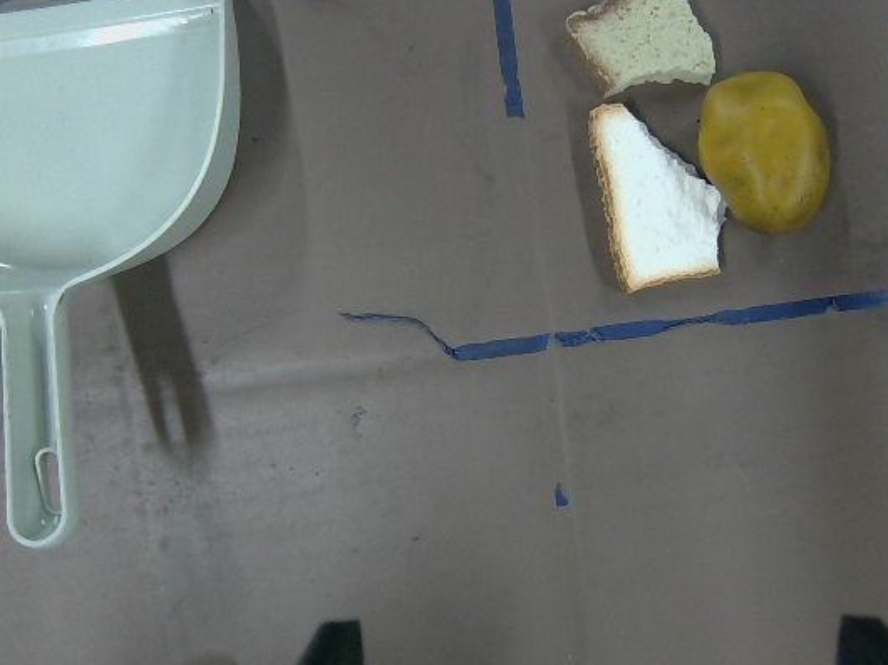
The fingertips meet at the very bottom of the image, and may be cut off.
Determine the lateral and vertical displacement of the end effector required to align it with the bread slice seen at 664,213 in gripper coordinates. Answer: The gripper should go 6.0 centimeters right and 10.8 centimeters up.
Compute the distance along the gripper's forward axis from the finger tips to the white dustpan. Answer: Looks like 30.8 centimeters.
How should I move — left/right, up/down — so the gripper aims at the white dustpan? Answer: You'd go 25.3 centimeters left and 18.2 centimeters up.
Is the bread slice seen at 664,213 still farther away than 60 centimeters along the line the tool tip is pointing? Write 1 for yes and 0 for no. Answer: 0
